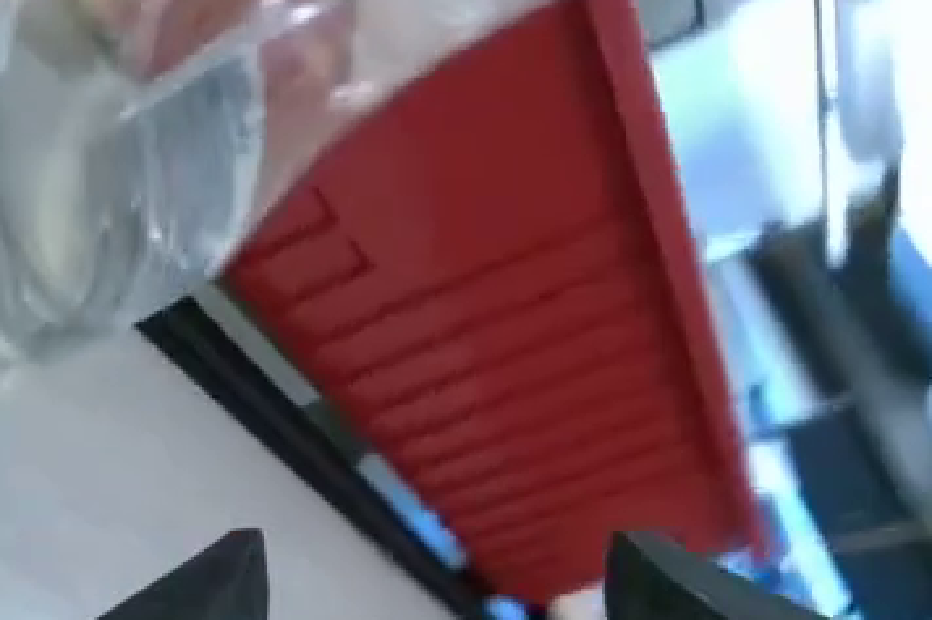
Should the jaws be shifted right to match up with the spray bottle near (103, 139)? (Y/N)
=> N
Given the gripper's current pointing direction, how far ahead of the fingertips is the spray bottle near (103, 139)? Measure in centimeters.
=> That'd be 7.7 cm.
